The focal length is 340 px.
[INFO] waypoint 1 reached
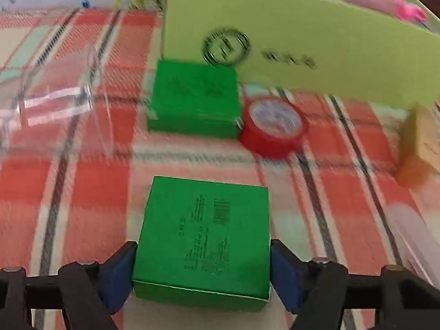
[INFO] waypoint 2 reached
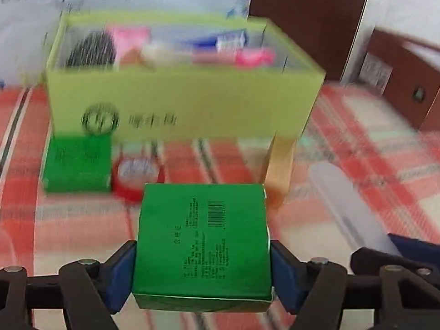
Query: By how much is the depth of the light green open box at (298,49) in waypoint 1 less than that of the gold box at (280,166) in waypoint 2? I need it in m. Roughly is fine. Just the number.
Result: 0.07
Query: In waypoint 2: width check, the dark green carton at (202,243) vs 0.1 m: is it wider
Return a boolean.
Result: false
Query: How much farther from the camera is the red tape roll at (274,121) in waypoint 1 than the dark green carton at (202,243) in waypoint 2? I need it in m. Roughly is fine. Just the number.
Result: 0.08
